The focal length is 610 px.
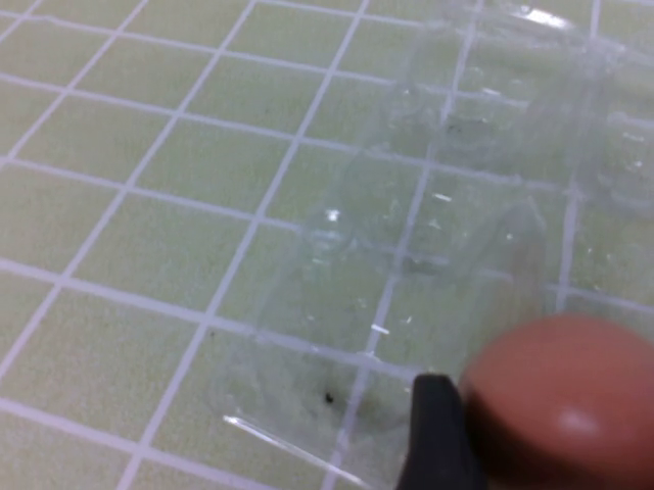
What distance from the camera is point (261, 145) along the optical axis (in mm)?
215

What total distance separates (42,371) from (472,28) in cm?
20.3

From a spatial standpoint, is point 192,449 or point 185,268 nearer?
point 192,449

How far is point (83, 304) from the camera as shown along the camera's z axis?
0.179 metres

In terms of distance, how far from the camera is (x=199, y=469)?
15.2cm

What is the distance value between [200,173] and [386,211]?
64 millimetres

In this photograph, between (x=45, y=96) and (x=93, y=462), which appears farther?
(x=45, y=96)

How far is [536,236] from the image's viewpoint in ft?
0.632

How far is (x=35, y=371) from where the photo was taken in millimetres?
168

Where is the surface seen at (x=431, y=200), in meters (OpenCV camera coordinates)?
(0.037, -0.017, 0.201)

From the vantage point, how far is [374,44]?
0.806 ft

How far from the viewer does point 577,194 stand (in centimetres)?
20.2

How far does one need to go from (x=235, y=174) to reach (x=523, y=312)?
0.334 feet

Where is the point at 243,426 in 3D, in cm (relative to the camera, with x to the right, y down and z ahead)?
(-1.9, 4.5, 15.8)

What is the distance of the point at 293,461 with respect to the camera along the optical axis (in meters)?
0.153

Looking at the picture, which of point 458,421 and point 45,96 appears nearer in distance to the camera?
point 458,421

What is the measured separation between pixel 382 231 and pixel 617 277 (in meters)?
0.071
